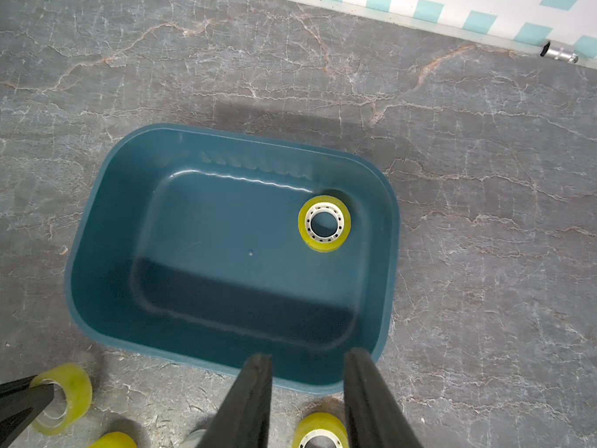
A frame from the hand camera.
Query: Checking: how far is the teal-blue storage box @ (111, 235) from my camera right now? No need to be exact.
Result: 27 centimeters
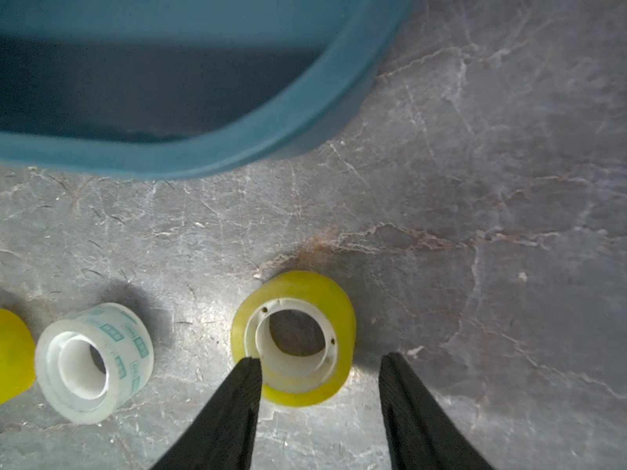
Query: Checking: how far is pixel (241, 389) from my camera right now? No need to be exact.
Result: 8 centimeters
